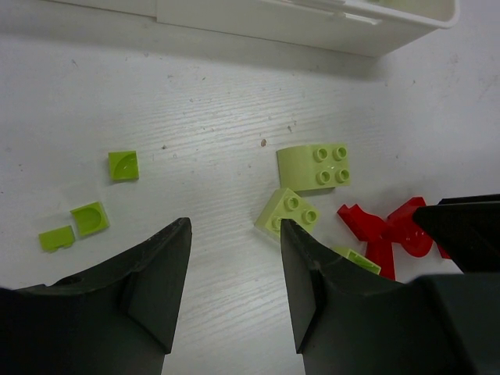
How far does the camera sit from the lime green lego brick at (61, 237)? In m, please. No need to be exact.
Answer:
about 0.17 metres
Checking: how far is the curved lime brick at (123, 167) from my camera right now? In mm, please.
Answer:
about 184 millimetres
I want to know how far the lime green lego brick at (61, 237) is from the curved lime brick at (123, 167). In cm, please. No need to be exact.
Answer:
about 5 centimetres
